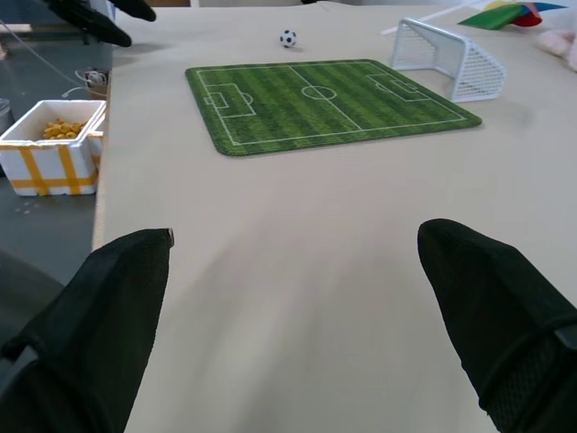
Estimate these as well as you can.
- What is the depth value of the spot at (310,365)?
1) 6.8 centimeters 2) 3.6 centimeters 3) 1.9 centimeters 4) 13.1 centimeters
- 4
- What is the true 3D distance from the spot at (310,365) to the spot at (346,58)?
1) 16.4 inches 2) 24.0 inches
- 1
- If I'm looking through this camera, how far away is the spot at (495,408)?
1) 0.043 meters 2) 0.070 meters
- 2
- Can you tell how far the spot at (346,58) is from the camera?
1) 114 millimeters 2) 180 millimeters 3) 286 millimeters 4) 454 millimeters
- 4
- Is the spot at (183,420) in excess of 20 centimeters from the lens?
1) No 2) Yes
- 1
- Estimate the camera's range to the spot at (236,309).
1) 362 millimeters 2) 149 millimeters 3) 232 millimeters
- 2
